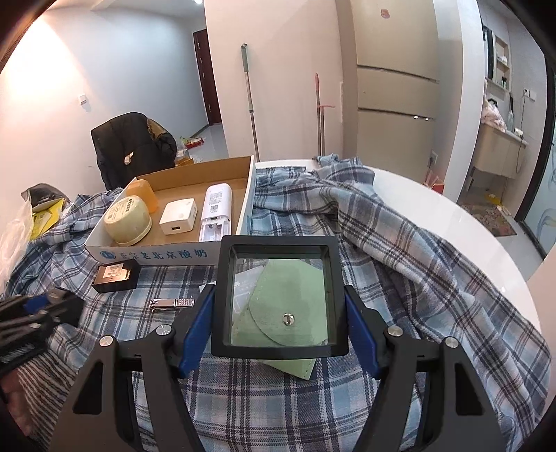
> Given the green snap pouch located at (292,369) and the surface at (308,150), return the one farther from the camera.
surface at (308,150)
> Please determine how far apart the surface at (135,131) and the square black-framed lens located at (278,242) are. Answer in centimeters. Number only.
154.6
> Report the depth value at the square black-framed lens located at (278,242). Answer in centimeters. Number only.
12.4
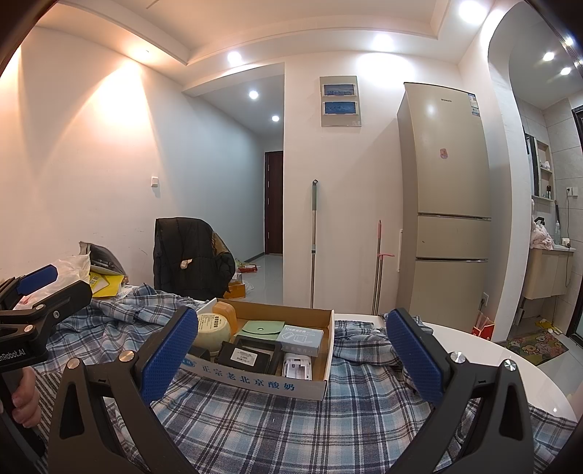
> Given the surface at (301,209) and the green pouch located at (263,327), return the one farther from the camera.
surface at (301,209)
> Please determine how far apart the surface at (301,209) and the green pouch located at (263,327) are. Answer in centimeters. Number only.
146.1
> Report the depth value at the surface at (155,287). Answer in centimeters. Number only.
151.0
